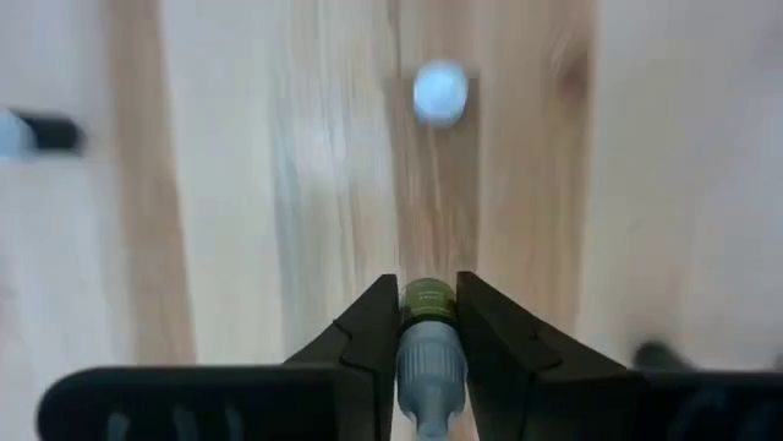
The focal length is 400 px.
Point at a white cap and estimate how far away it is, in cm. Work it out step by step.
Location: (442, 79)
Edge pixels: (414, 93), (467, 93)
Size in the image = 467 − 414 = 53 px
Actual size ≈ 1.7 cm
Distance from the camera = focal length × actual size / size in the image = 400 × 1.7 / 53 = 12.8 cm
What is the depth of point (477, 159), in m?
0.163
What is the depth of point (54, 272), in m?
0.180
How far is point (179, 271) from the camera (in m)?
0.176
